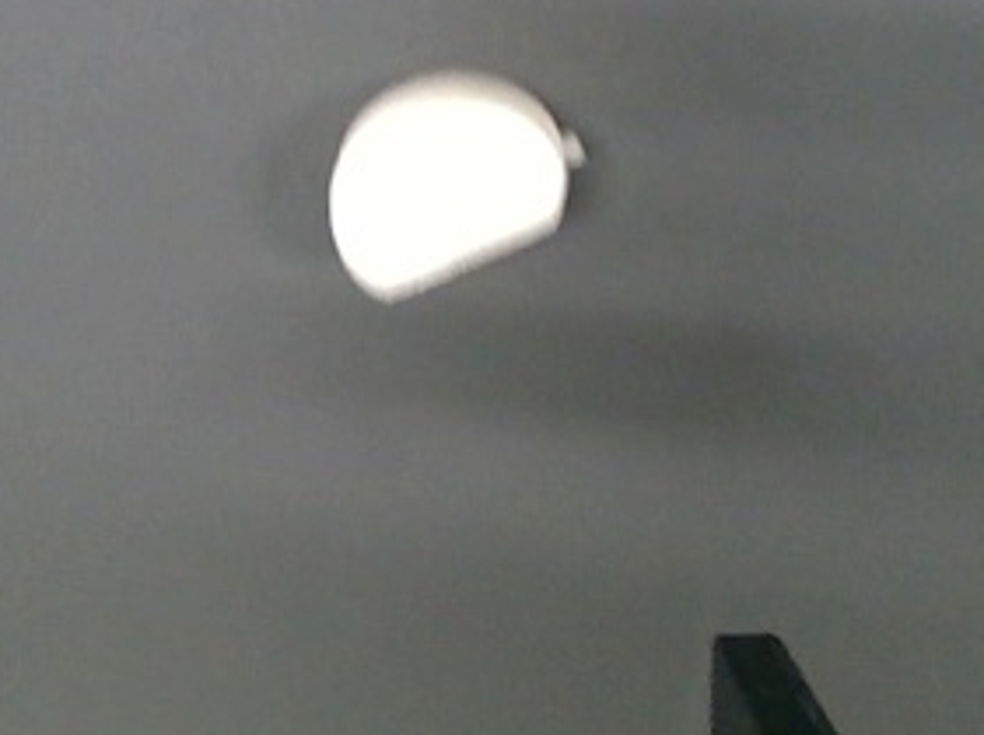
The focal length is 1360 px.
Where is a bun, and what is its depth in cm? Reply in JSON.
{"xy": [446, 187], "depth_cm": 35.6}
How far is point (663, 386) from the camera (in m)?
0.393
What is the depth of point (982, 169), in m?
0.363
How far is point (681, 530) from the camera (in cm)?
40.9
